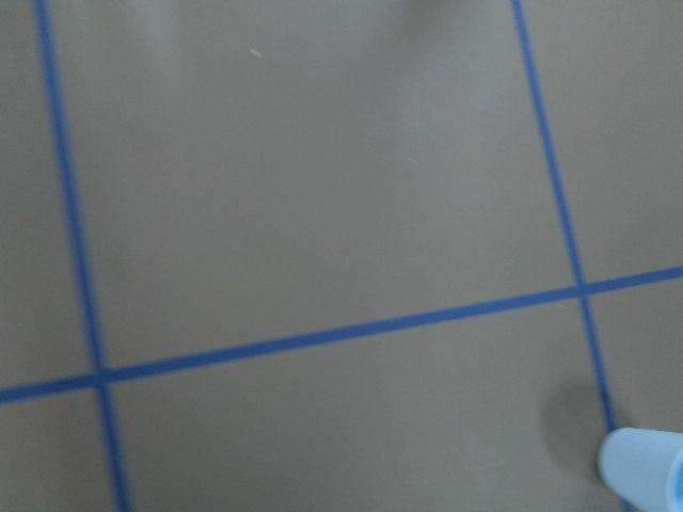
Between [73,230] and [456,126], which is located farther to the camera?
[456,126]

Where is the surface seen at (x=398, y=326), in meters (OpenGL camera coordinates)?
(0.048, -0.058, -0.421)

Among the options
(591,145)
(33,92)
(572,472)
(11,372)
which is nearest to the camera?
(11,372)

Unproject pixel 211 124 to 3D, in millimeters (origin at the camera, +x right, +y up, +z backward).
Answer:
(-109, 113, -418)

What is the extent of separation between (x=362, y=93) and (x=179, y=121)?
160 millimetres

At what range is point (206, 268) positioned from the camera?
403mm

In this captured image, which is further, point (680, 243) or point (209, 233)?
point (680, 243)

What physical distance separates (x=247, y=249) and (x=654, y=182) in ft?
1.292

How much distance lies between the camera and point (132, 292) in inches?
15.43

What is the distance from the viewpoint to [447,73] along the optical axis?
1.501 ft

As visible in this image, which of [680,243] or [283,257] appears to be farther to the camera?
[680,243]

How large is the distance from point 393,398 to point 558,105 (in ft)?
1.037

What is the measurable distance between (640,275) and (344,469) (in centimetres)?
32.5

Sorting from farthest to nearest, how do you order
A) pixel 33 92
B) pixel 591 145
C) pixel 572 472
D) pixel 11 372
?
pixel 591 145 > pixel 572 472 > pixel 33 92 > pixel 11 372

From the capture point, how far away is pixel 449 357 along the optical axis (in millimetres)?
425

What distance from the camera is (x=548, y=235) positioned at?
454mm

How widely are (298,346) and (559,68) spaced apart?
362mm

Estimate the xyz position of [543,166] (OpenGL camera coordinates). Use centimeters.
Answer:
(18.8, 8.5, -46.2)

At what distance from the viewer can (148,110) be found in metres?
0.411

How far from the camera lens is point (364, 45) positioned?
448 mm

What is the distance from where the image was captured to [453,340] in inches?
16.82

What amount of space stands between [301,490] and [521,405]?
0.199 meters

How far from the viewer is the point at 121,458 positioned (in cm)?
37.6
